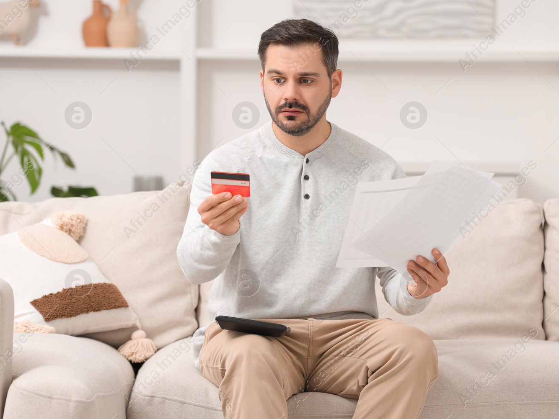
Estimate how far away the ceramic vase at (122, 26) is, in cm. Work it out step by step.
Edges: (123, 4), (123, 47)
True size ~ 22.0 cm
Size in pixels = 47 - 4 = 43 px
Focal length ~ 1060 px
Depth = focal length * true size / size in pixels = 1060 * 22.0 / 43 = 542.3 cm
